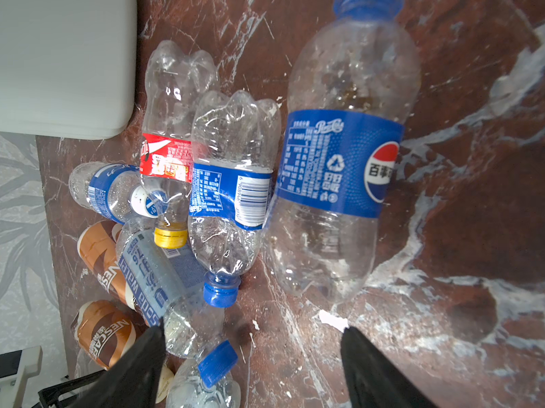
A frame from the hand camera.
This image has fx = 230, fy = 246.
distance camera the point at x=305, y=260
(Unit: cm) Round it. Close to 12 cm.
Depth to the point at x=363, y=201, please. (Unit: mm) Roughly 110 mm from the viewpoint.
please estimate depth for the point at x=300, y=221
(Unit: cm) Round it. Looks like 12 cm.
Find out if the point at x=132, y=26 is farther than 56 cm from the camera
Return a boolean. false
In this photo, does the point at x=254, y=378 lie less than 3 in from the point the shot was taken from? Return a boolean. false
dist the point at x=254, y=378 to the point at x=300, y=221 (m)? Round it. approx 0.17 m
